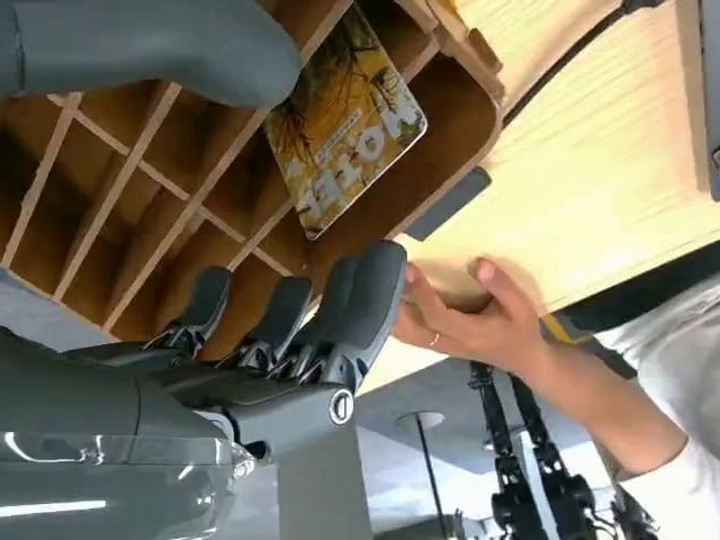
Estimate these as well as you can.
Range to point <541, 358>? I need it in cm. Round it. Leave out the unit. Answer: 43
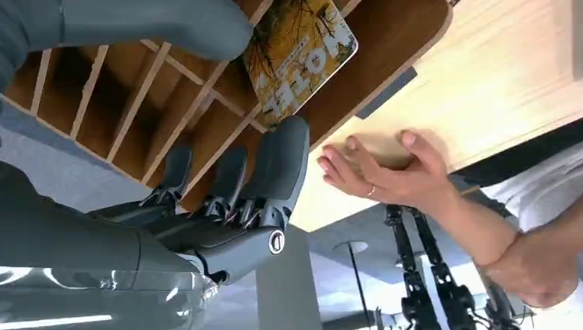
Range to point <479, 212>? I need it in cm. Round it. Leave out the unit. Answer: 41
